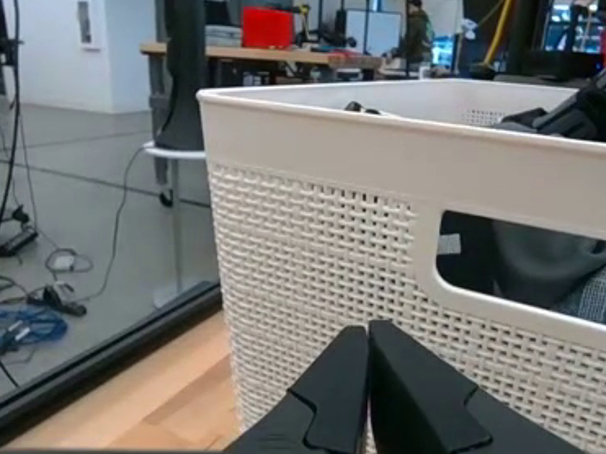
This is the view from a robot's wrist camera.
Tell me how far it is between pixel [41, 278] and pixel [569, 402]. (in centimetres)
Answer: 260.5
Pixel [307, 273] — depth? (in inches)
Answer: 8.1
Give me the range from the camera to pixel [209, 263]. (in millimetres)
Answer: 2616
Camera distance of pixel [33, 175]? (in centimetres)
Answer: 400.6
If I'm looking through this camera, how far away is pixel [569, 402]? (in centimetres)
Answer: 16.2
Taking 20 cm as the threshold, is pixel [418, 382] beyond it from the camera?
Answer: No
